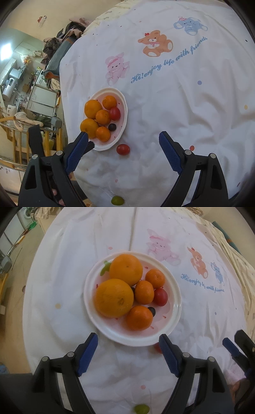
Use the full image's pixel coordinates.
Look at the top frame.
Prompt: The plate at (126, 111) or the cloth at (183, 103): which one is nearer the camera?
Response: The closer one is the cloth.

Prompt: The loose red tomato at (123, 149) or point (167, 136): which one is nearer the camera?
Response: The closer one is point (167, 136).

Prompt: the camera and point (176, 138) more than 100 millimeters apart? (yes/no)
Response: Yes.

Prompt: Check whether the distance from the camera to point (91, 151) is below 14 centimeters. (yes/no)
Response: No.

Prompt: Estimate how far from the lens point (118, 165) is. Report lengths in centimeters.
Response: Maybe 22.3 centimeters.

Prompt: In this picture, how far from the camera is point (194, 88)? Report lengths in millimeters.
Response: 164 millimeters or so.

